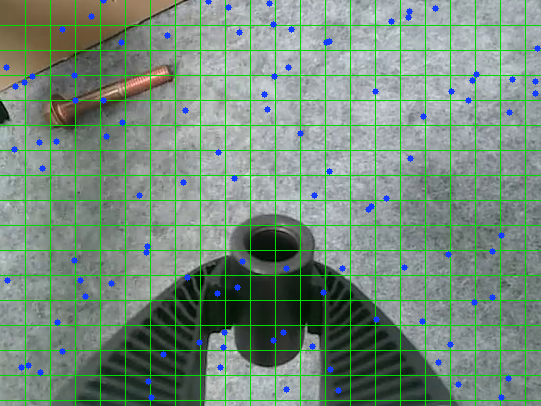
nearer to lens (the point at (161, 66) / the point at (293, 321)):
the point at (293, 321)
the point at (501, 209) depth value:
7.8 inches
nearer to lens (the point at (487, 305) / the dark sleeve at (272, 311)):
the dark sleeve at (272, 311)
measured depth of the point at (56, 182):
11.0 inches
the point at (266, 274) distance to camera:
4.2 inches
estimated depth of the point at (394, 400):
3.2 inches
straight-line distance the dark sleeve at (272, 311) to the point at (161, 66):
7.6 inches
